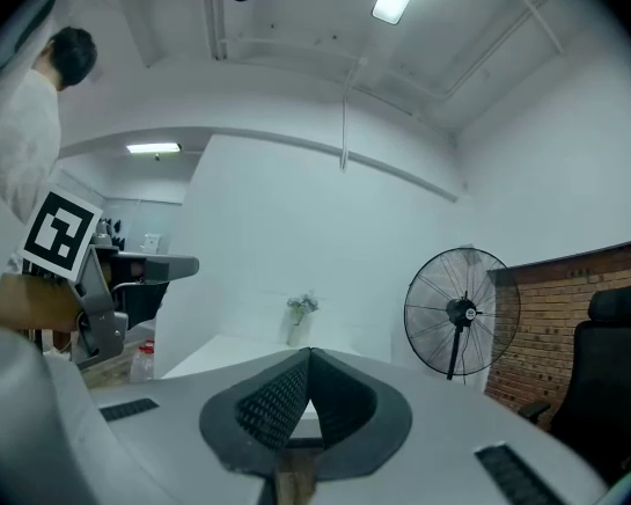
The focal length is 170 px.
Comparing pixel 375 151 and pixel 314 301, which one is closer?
pixel 314 301

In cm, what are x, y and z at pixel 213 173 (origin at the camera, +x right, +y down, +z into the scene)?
(-70.9, -56.5, 108.0)

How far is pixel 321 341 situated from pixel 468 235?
1717 mm

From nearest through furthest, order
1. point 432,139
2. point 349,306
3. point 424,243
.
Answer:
point 349,306 < point 424,243 < point 432,139

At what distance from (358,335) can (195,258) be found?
42.58 inches

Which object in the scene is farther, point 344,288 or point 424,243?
point 424,243

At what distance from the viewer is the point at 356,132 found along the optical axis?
1.392m

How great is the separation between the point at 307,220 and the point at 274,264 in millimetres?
359

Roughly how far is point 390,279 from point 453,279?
1.390ft

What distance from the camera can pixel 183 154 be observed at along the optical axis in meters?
2.513

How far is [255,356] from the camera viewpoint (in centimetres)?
65.6

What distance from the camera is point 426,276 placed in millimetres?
1007

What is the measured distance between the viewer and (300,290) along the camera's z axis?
3.369ft

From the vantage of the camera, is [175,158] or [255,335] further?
[175,158]

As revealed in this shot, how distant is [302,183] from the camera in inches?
47.48

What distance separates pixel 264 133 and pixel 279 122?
0.584 feet

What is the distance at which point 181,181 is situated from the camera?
2.430m

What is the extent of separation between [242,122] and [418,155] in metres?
1.649

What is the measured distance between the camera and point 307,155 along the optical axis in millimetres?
1276

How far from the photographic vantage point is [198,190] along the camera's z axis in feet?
3.378

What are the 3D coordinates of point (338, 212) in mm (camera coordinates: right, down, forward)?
(162, -281, 1215)

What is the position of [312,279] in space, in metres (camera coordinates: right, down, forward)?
(-0.021, 0.166, 1.059)

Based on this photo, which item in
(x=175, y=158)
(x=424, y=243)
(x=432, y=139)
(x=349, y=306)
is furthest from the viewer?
(x=175, y=158)
